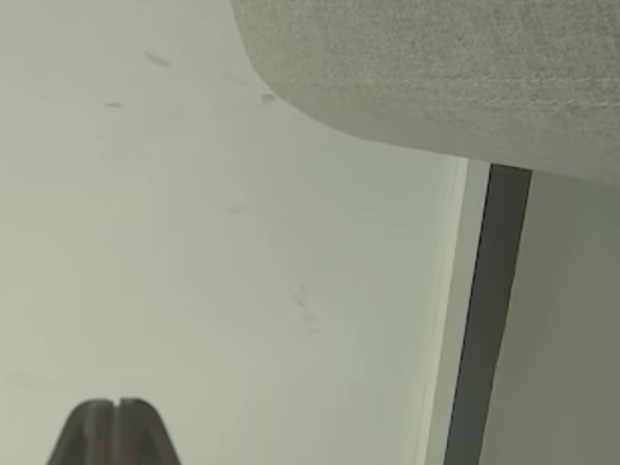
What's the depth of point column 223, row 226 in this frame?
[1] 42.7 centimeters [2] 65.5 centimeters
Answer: 2
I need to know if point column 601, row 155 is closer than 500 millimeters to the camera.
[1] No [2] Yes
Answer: 2
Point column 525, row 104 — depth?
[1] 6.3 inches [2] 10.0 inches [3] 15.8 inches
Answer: 2
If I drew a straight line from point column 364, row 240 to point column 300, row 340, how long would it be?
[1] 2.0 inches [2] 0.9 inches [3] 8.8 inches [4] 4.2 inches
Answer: 4
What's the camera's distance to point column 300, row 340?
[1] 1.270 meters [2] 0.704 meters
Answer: 2
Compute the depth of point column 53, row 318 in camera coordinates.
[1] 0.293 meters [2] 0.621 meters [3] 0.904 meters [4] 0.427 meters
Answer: 2
